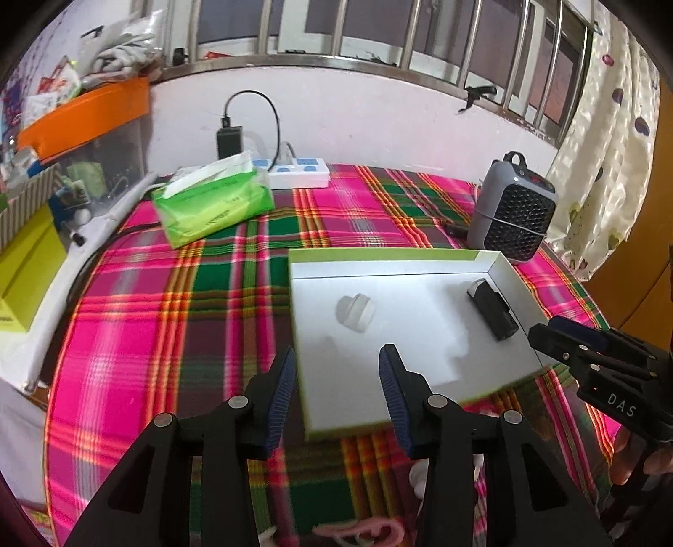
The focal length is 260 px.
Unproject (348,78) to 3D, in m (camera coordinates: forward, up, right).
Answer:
(0.371, 0.388, 0.023)

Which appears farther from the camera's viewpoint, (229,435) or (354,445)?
(354,445)

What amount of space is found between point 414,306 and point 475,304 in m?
0.072

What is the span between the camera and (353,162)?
1.636 feet

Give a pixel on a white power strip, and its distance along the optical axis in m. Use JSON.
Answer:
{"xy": [301, 172], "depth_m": 0.359}

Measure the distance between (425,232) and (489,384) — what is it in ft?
0.710

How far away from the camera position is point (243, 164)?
278 mm

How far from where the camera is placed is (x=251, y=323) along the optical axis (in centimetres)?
19.8

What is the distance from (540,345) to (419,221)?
249 mm

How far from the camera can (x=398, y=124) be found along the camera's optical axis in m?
0.447

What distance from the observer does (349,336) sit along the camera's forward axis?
0.201 meters

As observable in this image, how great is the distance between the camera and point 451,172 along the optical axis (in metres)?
0.534

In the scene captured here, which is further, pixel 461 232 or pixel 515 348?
pixel 461 232

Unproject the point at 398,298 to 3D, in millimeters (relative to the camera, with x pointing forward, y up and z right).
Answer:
(236, -11, 58)

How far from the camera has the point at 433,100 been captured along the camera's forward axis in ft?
1.338

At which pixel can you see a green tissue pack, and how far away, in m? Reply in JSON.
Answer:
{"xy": [212, 202], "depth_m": 0.260}

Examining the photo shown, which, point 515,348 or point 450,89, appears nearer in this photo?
point 515,348

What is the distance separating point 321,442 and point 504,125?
2.325ft

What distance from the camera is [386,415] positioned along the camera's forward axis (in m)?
0.160
